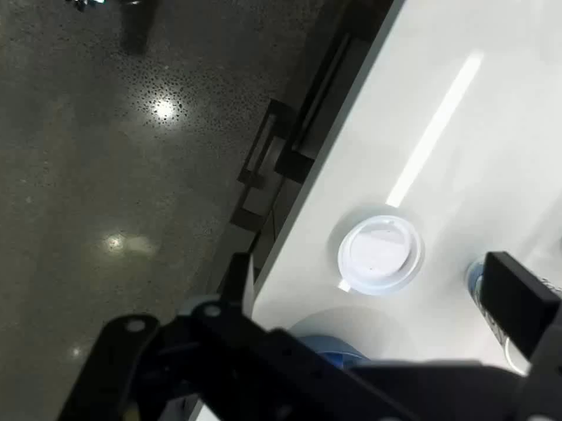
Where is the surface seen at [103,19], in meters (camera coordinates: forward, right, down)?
(1.186, -0.484, -0.524)

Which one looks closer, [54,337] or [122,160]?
[122,160]

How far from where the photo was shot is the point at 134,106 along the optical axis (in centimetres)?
127.2

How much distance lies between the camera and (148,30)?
1.200 meters

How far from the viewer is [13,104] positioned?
1260 mm

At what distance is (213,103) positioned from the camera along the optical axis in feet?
4.183

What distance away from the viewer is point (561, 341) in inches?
3.68

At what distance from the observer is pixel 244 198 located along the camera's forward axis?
835mm

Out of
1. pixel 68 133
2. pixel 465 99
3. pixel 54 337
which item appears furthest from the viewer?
pixel 54 337

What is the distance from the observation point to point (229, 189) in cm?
137.3

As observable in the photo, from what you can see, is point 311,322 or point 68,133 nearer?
point 311,322

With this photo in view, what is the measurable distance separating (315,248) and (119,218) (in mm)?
1093

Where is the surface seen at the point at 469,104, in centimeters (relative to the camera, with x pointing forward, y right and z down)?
(41.0, 18.1, -10.2)

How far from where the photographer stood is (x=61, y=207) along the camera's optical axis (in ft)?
4.523

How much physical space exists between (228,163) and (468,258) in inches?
38.05

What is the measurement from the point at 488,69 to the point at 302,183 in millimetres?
216

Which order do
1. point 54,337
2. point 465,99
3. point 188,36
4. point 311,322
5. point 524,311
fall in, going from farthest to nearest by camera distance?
point 54,337
point 188,36
point 311,322
point 465,99
point 524,311

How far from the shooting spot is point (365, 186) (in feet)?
1.434

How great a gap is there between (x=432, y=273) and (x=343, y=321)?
0.379 feet

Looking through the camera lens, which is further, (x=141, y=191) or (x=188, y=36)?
(x=141, y=191)

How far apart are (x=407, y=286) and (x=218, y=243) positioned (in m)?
1.020

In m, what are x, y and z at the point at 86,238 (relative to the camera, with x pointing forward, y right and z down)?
(1.422, -0.638, 0.093)
